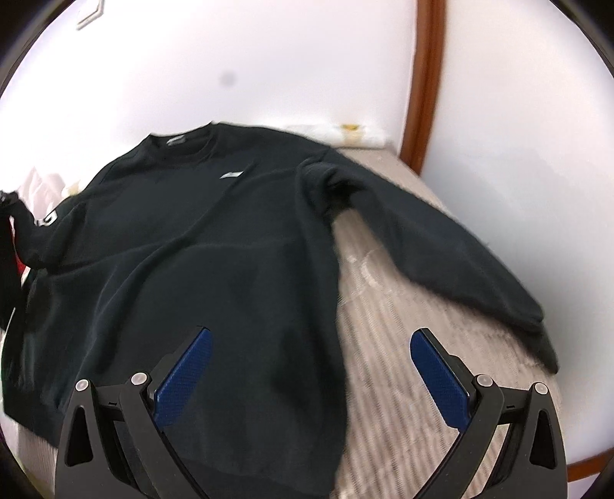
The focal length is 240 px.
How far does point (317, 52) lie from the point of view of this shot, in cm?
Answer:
About 40.9 centimetres.
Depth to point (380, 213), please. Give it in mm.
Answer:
About 257 millimetres.
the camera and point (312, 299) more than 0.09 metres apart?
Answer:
Yes.
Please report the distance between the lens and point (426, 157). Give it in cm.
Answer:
About 52.2 centimetres.
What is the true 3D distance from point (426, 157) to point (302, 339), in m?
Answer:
About 0.554 metres.
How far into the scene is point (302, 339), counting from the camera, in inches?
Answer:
About 7.4 inches.
